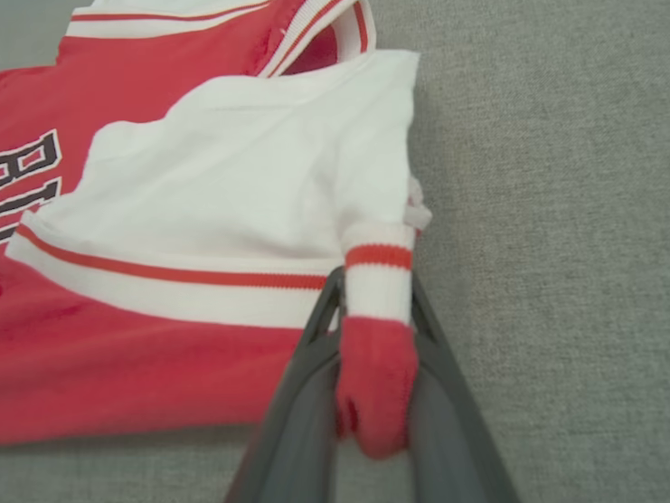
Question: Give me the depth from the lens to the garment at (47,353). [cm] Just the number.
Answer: 14.8

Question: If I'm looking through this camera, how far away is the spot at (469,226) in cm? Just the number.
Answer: 13.9

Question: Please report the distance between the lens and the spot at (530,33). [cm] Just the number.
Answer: 17.7

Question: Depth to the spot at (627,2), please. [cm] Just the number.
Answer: 17.3

